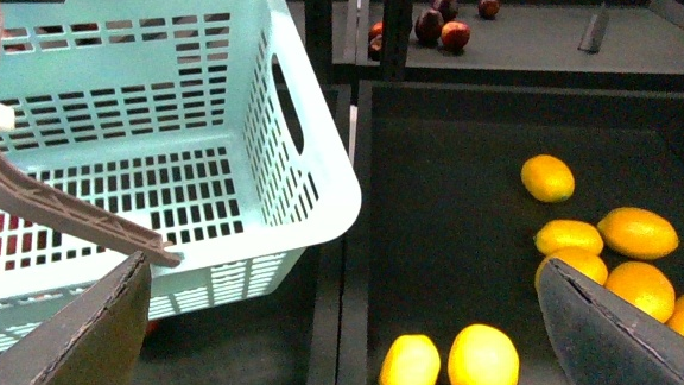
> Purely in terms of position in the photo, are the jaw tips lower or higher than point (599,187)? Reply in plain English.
In the photo, the jaw tips appear lower than point (599,187).
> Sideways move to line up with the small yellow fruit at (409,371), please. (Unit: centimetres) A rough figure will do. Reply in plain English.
I need to move sideways to line up with the small yellow fruit at (409,371), and the move is 9 centimetres to the right.
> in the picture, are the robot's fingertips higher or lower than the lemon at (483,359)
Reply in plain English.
In the picture, the robot's fingertips appear higher than the lemon at (483,359).
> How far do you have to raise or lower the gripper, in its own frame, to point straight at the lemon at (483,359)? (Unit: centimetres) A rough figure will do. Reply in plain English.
For the arm to point straight at the lemon at (483,359), its up/down shift in the gripper frame is 32 centimetres down.
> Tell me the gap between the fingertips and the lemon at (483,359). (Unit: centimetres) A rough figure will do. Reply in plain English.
The separation between the fingertips and the lemon at (483,359) measures 43 centimetres.
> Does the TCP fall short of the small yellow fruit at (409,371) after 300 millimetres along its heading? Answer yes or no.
No
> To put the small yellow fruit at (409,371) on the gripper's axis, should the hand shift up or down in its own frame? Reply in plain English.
In the gripper frame, pointing straight at the small yellow fruit at (409,371) requires the gripper to move down.
